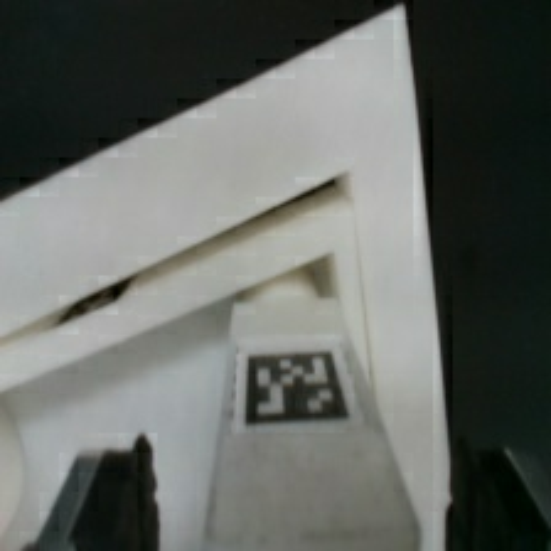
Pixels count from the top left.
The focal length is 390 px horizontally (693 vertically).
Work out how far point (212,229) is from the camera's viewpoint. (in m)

About 0.111 meters from the camera.

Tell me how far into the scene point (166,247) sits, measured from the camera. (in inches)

Its depth is about 4.4 inches.

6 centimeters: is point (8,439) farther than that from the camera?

yes

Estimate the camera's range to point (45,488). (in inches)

Its depth is about 5.8 inches.

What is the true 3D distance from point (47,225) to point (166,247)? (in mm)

Roughly 33 millimeters.

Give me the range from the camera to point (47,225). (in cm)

It's about 10.9 centimeters away.

